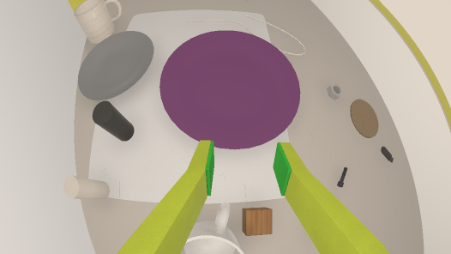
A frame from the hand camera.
hand lateral shift for the cylinder near x=85, y=188 - 21.0 cm left
the cube vertical displacement from fingertip boresight, wrist camera - 15.4 cm down
fingertip proximity the nut or the cylinder near x=112, y=121 - The cylinder
